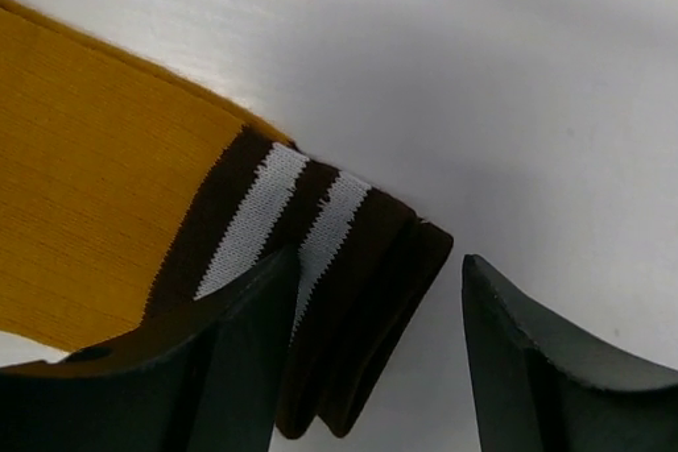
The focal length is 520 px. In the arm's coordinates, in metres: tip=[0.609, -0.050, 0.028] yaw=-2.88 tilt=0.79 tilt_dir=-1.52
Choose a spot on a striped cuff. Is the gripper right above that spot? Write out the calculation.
Striped cuff: pixel (355, 265)
Where the gripper would land: (378, 263)
Error right in the image ≈ -0.006 m
Error up in the image ≈ 0.001 m
Image right, in the arm's axes = (cos(yaw), sin(yaw)) = (cos(-2.88), sin(-2.88)) = (-0.966, -0.259)
Image up, in the arm's axes = (-sin(yaw), cos(yaw)) = (0.259, -0.966)
Move = error right * image right + error up * image up = -0.006 * (-0.966, -0.259) + 0.001 * (0.259, -0.966) = (0.006, 0.001) m
Target = tip + move = (0.609, -0.050) + (0.006, 0.001) = (0.615, -0.049) m
Length of the move = sqrt(0.006^2 + 0.001^2) = 0.006 m
Lined up (within 0.02 m)? 0.006 < 0.02, so yes
